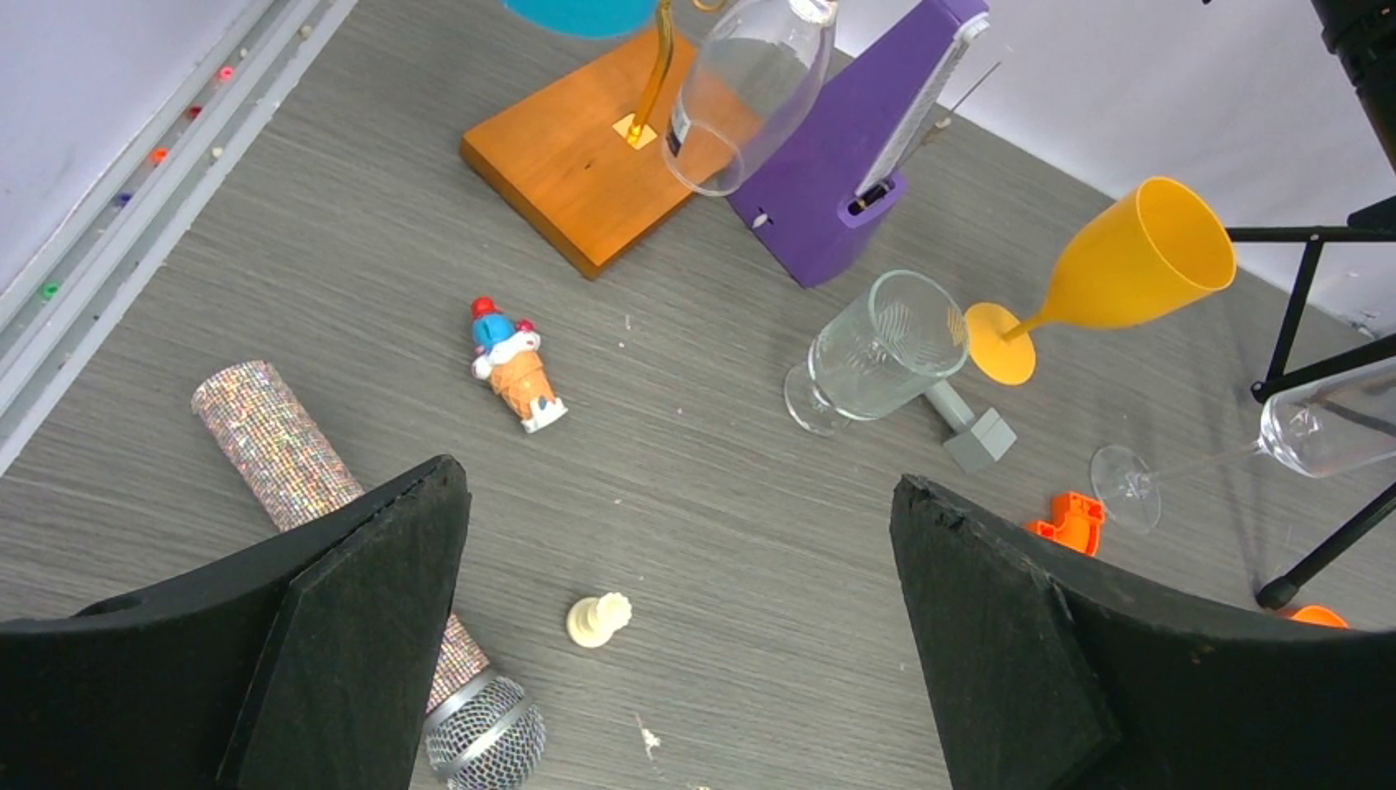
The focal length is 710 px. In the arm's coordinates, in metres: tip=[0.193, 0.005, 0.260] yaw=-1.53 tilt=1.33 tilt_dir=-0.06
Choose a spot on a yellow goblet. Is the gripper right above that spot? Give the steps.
Yellow goblet: pixel (1146, 259)
Spot straight below the gripper: (511, 629)
Gap right in the image ≈ 0.335 m
Gap up in the image ≈ 0.210 m
Image right, in the arm's axes = (cos(yaw), sin(yaw)) = (cos(-1.53), sin(-1.53)) = (0.041, -0.999)
Image up, in the arm's axes = (-sin(yaw), cos(yaw)) = (0.999, 0.041)
Move = gap right · image right + gap up · image up = 0.335 · (0.041, -0.999) + 0.210 · (0.999, 0.041) = (0.224, -0.326) m
New position = tip + move = (0.193, 0.005) + (0.224, -0.326) = (0.417, -0.321) m
Length of the move = √(0.224² + (-0.326)²) = 0.396 m
Lined up (within 0.02 m)? 0.396 ≥ 0.02, so no
